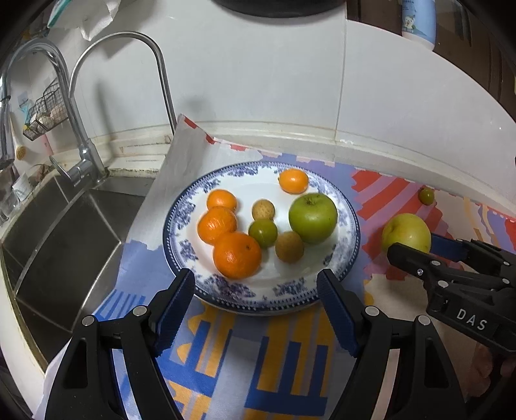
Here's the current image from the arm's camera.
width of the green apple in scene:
2 in
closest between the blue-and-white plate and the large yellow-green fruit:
The large yellow-green fruit
